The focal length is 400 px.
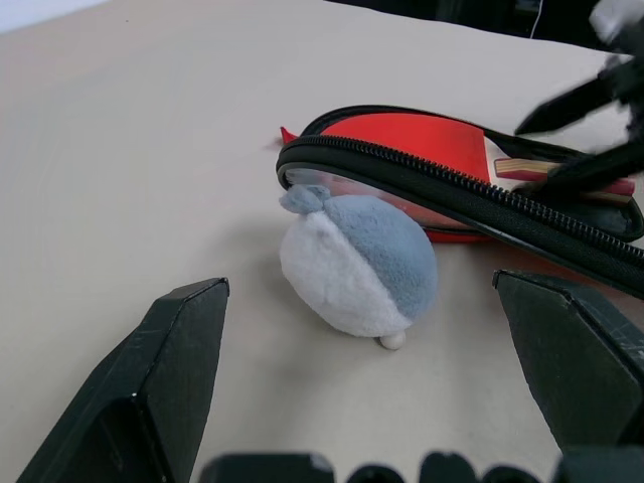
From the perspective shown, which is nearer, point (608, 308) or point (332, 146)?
point (608, 308)

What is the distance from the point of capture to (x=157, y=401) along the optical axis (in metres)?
0.06

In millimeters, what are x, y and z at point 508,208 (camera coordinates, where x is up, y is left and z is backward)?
(11, -57, -122)

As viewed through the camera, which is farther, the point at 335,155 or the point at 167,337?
the point at 335,155

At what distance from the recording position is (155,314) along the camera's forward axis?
0.243 feet

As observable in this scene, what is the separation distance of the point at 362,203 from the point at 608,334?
102 millimetres

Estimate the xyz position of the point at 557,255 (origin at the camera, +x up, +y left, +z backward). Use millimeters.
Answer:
(-4, -73, -123)

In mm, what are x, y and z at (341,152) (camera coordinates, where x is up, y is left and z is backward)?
(32, -7, -141)

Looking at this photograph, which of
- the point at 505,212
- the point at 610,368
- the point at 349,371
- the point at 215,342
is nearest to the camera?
the point at 610,368

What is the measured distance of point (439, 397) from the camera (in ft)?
0.53

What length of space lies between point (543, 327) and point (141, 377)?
0.255ft

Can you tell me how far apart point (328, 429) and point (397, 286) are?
0.06m

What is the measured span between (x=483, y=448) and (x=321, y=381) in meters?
0.07

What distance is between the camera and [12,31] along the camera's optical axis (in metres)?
0.44

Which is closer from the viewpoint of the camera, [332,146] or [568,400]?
[568,400]

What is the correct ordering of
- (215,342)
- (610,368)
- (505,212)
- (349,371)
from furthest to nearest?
(349,371), (505,212), (215,342), (610,368)

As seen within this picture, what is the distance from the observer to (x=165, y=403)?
2.55 inches

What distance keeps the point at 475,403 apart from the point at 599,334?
106mm

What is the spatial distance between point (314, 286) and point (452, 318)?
2.91 inches

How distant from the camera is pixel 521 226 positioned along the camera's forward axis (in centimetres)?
12.2

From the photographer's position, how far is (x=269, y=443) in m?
0.15

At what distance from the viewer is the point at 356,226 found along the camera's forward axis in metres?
0.15

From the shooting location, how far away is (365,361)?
17.1cm
